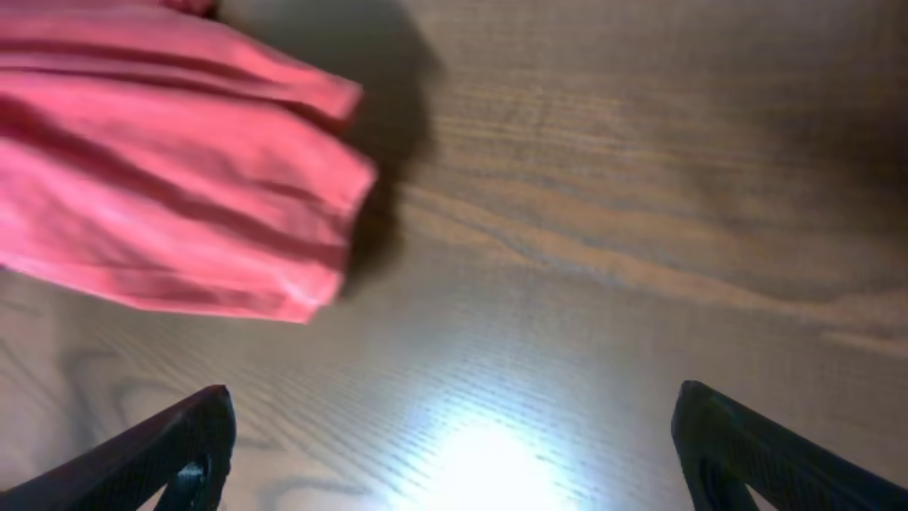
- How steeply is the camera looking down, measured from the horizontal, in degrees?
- About 65°
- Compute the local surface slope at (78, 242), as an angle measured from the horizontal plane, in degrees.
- About 36°
